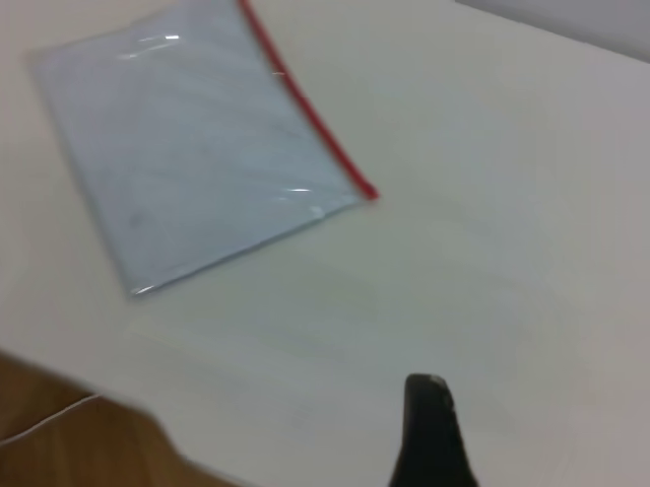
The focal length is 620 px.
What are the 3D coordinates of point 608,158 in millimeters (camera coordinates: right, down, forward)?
(294, -92, 634)

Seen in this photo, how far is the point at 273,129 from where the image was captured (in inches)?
24.17

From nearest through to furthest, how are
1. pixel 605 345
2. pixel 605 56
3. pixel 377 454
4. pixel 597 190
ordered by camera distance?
pixel 377 454 → pixel 605 345 → pixel 597 190 → pixel 605 56

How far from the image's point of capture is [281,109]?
62.9 centimetres

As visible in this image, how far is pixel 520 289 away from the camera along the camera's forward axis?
0.54m

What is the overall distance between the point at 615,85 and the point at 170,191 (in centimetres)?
50.1

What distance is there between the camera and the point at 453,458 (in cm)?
9.4

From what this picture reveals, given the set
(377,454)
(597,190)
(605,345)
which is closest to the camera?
(377,454)

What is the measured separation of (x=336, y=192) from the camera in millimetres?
580

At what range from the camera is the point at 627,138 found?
2.137 feet

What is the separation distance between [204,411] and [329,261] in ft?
0.54

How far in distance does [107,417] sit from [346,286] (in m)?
0.94

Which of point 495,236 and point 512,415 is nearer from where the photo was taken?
point 512,415

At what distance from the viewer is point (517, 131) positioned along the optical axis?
0.64 metres

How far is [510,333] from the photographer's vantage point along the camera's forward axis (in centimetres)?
51.8

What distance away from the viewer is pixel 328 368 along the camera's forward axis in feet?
1.60

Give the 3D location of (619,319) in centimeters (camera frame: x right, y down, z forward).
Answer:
(25.7, 6.0, 53.5)

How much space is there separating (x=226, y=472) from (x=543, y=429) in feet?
0.79

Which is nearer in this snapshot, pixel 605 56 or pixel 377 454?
pixel 377 454

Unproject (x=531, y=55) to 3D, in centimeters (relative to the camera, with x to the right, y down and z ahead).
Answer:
(24.2, -22.1, 70.9)

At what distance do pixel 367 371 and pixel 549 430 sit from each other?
0.14 metres

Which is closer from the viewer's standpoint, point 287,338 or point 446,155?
point 287,338

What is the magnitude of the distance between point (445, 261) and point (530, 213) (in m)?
0.10
